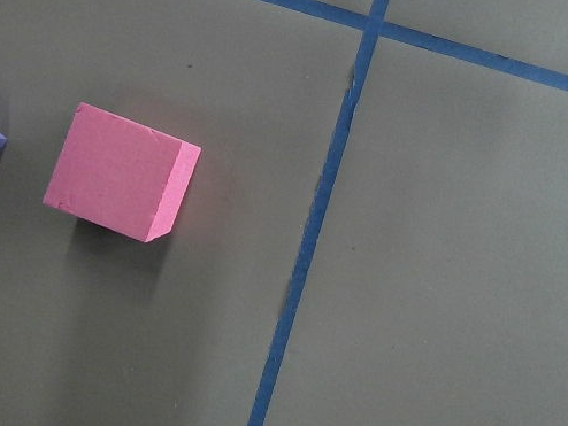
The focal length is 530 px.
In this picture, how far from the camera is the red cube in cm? I'd estimate 28.4 centimeters.
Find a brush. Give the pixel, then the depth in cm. No brush in view, so I can't say.
